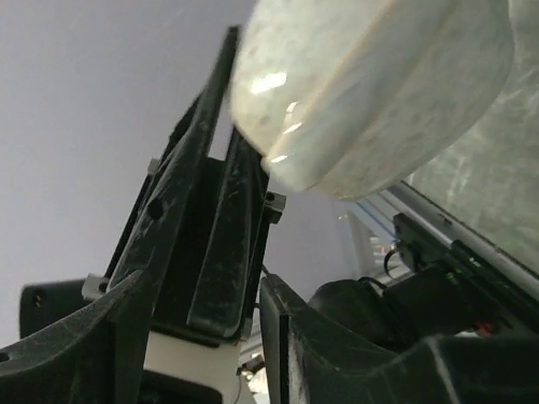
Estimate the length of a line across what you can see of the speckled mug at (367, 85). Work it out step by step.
Actual size ≈ 9.3 cm
Edge pixels: (230, 85), (501, 85)
Apparent size = 501 - 230 = 271 px
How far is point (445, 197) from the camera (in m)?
0.353
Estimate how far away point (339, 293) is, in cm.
37.1
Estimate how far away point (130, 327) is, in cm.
12.2
